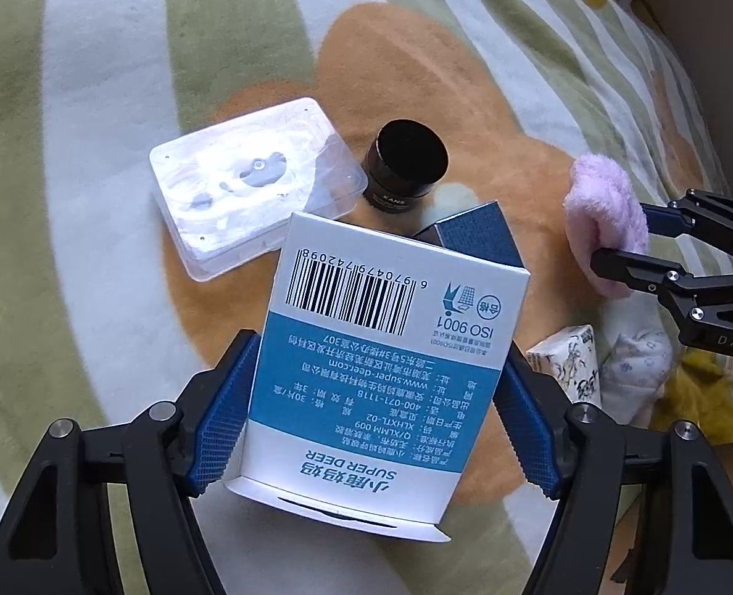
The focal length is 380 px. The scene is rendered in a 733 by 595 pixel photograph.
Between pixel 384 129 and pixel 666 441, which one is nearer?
pixel 666 441

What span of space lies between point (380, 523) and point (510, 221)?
0.545 feet

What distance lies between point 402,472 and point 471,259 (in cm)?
6.2

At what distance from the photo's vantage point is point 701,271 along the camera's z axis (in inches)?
11.28

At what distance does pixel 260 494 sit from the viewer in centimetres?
9.7

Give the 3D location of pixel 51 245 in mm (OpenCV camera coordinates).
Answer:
(-123, -14, 110)

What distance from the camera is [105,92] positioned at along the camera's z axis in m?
0.118

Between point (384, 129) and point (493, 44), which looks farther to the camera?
point (493, 44)

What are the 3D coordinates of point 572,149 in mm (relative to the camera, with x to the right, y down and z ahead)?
(154, -105, 237)

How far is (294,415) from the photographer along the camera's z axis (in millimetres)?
101

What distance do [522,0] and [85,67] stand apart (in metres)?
0.370

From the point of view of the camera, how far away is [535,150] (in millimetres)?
221

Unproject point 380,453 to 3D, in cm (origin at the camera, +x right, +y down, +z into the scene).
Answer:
(0.4, 4.4, 10.0)

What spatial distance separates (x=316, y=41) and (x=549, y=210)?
170 mm

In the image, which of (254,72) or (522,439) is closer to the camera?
(522,439)

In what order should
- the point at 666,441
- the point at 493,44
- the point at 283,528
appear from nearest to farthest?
the point at 666,441
the point at 283,528
the point at 493,44

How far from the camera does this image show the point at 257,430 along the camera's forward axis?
0.103 metres

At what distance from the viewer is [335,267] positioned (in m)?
0.095

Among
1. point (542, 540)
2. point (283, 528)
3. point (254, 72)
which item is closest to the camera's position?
point (283, 528)

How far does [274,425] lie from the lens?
0.102 m

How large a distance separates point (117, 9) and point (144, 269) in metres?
0.129

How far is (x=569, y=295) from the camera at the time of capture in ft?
0.701
